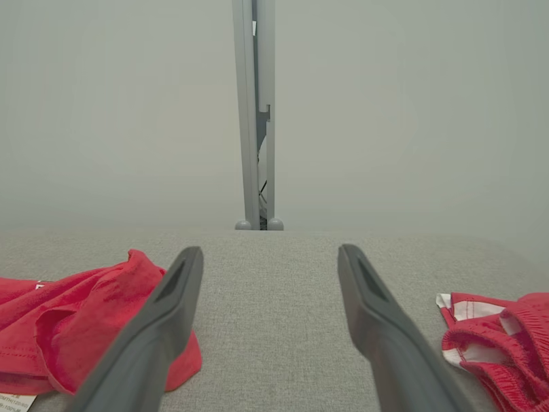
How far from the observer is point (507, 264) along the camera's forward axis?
1.414 ft

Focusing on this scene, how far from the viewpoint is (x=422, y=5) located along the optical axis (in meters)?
0.63

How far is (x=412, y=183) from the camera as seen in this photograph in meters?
0.77

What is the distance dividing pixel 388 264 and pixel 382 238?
8.2 centimetres

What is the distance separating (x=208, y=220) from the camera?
818 millimetres

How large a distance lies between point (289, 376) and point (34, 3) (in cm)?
78.8

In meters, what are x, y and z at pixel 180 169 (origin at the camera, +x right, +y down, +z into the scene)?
(-0.215, -0.082, 0.763)

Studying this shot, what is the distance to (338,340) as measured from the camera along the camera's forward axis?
0.954 ft

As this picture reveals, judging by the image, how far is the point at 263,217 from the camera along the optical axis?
0.84 m

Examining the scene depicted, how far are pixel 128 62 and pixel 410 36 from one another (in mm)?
544

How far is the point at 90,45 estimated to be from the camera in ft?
2.16

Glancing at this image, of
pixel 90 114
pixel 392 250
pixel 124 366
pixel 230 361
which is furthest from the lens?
pixel 90 114

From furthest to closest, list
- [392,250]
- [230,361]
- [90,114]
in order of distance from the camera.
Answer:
[90,114] > [392,250] > [230,361]

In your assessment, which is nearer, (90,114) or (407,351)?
(407,351)

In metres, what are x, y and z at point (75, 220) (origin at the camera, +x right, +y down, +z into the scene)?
(-0.492, 0.036, 0.813)

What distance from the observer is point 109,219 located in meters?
0.81

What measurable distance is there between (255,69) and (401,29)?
285 millimetres

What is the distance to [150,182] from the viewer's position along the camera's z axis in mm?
775

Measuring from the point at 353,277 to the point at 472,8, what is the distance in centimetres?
73.9

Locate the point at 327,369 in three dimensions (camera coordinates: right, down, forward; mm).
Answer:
(42, 131, 262)

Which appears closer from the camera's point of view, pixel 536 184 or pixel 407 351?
pixel 407 351

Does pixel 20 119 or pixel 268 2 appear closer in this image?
pixel 268 2

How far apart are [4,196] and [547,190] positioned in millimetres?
1269
